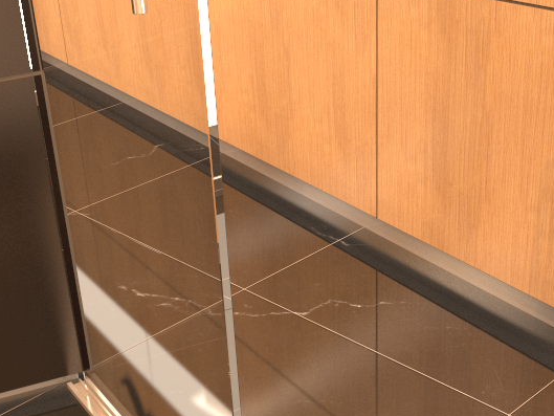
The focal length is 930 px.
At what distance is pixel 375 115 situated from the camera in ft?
10.4

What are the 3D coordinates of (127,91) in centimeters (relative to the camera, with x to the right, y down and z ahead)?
(-29, -22, 177)

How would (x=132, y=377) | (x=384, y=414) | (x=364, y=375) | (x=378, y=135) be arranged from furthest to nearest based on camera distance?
(x=378, y=135), (x=364, y=375), (x=384, y=414), (x=132, y=377)

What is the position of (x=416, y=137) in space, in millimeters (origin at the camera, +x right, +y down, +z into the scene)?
(437, -220, 3020)

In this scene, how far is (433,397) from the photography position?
253 cm

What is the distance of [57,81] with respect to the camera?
2092 mm

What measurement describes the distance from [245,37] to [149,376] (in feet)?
6.28

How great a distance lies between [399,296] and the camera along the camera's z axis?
302 centimetres

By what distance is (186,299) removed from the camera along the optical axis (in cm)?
181

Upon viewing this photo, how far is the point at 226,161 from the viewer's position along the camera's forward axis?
416 centimetres

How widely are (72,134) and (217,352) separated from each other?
0.66 meters

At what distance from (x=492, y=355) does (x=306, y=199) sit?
4.07 feet

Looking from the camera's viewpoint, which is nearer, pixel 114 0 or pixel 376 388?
pixel 114 0

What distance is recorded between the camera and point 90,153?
6.69ft

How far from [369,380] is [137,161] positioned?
1107mm

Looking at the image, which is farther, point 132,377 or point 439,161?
point 439,161

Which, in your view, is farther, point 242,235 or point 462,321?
point 242,235

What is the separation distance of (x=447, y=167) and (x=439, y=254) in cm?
37

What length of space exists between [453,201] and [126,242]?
1290mm

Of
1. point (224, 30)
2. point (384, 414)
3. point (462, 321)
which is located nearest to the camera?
point (384, 414)

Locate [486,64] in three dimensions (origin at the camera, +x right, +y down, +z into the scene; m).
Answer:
(0.58, -0.40, 2.68)

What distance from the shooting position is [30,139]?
7.54 ft

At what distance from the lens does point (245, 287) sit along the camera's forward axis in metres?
3.12
